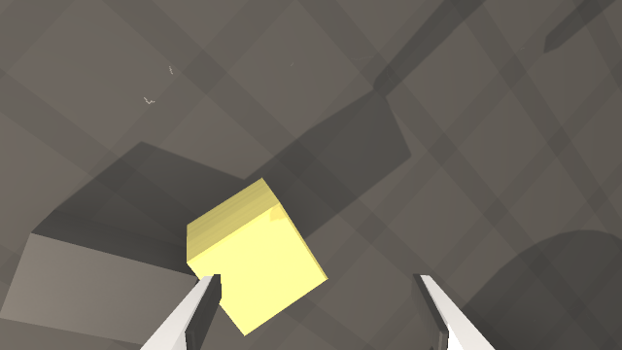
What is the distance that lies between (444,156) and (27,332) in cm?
20.4

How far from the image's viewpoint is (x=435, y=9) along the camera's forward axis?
0.586 ft

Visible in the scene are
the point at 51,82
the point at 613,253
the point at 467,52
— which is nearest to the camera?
the point at 51,82

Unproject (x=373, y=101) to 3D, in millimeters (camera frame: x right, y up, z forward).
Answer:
(29, 34, 181)

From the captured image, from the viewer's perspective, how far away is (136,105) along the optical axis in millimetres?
152

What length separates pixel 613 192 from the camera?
0.796 feet

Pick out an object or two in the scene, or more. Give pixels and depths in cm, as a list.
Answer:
- block [253,256]: 14.0 cm

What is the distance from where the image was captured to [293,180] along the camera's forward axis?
17.8 centimetres

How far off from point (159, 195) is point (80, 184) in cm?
3.0

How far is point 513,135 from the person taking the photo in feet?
0.686

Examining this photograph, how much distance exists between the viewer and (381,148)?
7.39 inches

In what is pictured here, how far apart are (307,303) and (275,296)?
55 millimetres

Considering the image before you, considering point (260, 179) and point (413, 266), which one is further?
point (413, 266)

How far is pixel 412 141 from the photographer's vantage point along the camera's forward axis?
0.192m

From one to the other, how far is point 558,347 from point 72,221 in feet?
0.989

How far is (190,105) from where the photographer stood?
0.517 feet

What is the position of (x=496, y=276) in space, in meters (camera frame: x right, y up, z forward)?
(0.110, -0.061, 0.230)

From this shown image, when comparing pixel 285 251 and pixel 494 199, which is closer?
pixel 285 251
